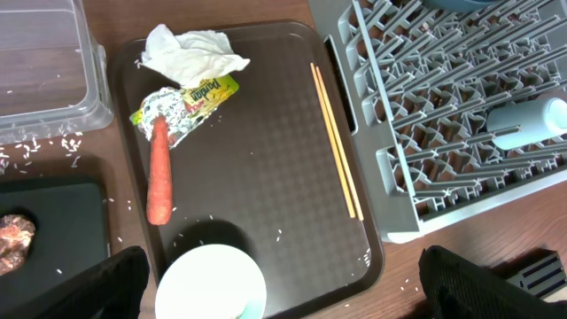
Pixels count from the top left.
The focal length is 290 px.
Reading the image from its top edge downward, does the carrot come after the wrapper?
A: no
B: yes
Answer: B
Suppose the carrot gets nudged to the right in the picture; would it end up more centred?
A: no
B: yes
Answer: B
